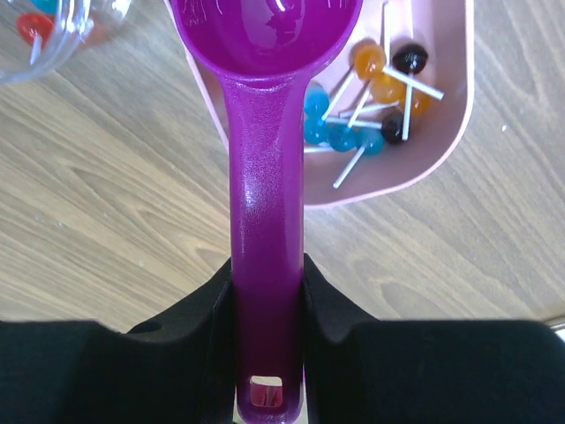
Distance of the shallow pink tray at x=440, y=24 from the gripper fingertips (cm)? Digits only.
13.3
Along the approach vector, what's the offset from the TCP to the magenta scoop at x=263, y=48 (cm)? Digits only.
2.1
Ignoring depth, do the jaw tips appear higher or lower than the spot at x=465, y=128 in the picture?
Lower.
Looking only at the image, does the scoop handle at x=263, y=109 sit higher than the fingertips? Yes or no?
Yes.
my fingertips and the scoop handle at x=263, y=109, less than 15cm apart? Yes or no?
Yes.
